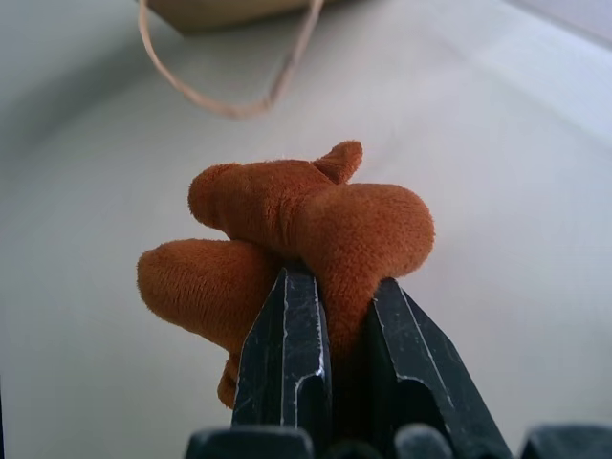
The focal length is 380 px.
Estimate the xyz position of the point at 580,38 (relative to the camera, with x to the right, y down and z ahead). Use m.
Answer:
(0.147, -0.101, 0.200)

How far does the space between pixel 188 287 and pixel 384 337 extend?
2.26 inches

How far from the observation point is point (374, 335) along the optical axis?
6.6cm

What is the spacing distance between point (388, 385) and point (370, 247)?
26 millimetres

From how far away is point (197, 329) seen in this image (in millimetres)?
101

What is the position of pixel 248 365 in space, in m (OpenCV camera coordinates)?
(-0.009, 0.022, 0.060)

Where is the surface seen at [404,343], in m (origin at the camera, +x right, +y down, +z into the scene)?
(0.016, 0.019, 0.061)

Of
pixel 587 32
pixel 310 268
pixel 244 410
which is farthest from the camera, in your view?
pixel 587 32

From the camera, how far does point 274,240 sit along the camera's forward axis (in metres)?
0.099

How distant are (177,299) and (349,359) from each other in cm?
5.3

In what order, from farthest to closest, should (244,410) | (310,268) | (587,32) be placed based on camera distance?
(587,32)
(310,268)
(244,410)

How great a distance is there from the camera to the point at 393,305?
68 mm

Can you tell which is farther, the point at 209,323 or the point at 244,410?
the point at 209,323

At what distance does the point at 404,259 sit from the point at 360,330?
1.8cm

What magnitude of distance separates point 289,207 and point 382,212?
2.6 centimetres

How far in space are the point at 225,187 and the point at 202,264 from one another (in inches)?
0.96

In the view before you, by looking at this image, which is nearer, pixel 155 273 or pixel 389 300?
pixel 389 300

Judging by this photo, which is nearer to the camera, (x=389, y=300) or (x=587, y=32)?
(x=389, y=300)

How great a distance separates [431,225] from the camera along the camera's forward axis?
0.279ft

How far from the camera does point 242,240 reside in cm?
11.1

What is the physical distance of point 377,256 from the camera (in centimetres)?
7.3

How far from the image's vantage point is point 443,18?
0.784 ft

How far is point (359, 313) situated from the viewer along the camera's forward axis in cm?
6.9
